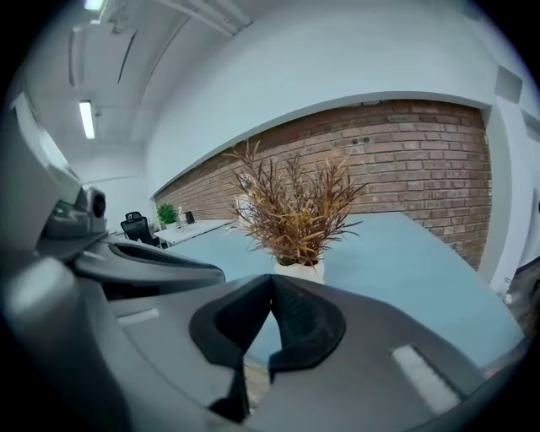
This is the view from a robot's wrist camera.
Input: Please report the distance between the lens and the point at [253, 261]. I need it in millimetres. Leave out the unit.
Output: 384
Input: Determine whether the point at [310, 115] is positioned at a distance of less than 500 mm from the camera.
Output: nope
Input: closest to cam between the point at [228, 140] and the point at [190, 152]?
Output: point at [228, 140]
Input: The point at [322, 138] — depth? I need it in millimetres. Leave out the unit.
Output: 691
Input: When you look at this picture and think about how far things are from the camera, which would you say is nearer, the point at [231, 173] or the point at [302, 119]?
Output: point at [302, 119]
Input: Between the point at [253, 261] and the point at [228, 140], how far is it? I need it in millimetres. Leave out the unit.
Output: 933
